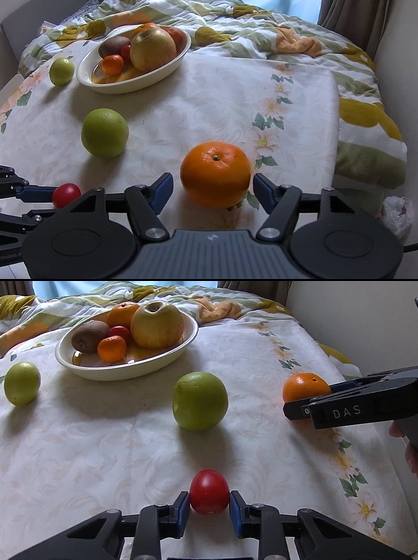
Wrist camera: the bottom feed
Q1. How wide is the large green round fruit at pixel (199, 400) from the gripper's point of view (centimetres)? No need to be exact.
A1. 5 cm

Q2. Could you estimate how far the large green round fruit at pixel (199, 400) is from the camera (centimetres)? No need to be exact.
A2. 18 cm

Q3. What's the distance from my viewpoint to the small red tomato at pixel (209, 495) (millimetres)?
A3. 138 mm

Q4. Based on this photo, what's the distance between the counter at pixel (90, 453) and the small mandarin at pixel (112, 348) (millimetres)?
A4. 131 mm

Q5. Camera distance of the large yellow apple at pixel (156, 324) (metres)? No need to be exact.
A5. 0.23 m

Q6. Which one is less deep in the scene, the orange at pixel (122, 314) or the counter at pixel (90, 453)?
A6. The counter

